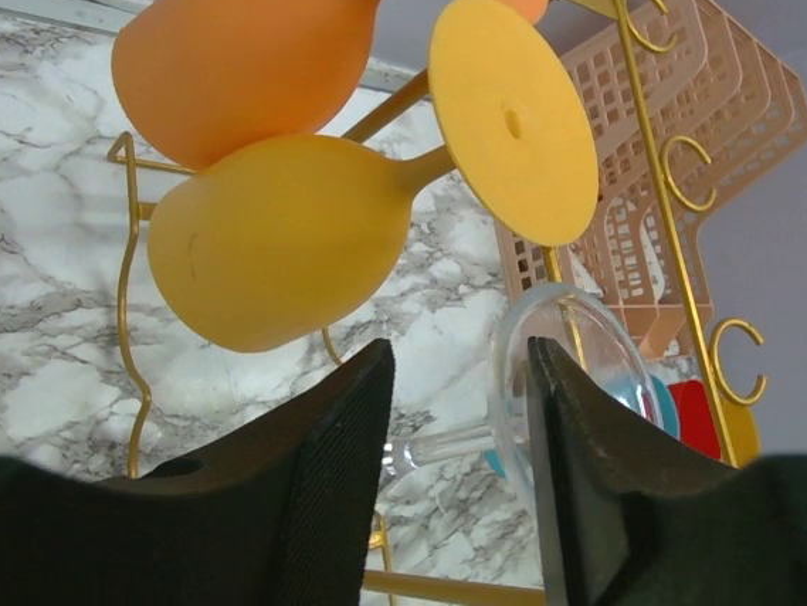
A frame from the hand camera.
Along the gripper's pointing direction, the yellow goblet at pixel (280, 229) lies ahead of the fingertips by 6.7 centimetres.
The lateral offset of the yellow goblet at pixel (280, 229) from the gripper fingertips is 6.4 centimetres to the left.
